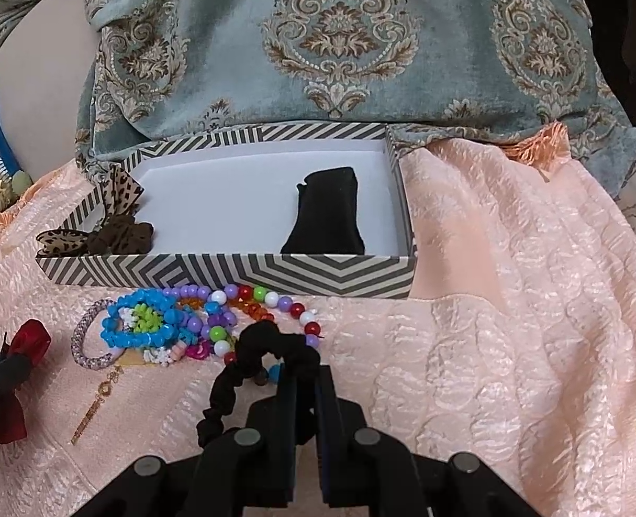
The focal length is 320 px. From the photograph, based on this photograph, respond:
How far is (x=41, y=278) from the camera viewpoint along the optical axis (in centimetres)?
24.8

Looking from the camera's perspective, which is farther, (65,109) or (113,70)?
(65,109)

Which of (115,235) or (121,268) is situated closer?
(121,268)

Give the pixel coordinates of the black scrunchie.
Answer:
(261,352)

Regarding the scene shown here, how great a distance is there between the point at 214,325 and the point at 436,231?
0.553 ft

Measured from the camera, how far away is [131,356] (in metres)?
0.175

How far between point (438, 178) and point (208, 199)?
0.228 m

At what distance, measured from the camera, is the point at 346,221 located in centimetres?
20.9

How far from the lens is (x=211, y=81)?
1.329ft

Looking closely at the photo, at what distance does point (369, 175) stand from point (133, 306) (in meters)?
0.248

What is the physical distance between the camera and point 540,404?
0.127m

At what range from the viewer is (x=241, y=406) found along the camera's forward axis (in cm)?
14.7

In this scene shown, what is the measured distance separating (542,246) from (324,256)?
181mm

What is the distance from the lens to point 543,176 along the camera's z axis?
305mm

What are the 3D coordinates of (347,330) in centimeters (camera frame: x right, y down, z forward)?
(1.8, 4.2, 18.3)

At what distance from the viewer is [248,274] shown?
0.197 meters

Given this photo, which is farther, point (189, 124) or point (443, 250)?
point (189, 124)

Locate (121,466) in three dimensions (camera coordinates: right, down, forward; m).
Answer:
(-0.100, 0.105, 0.116)
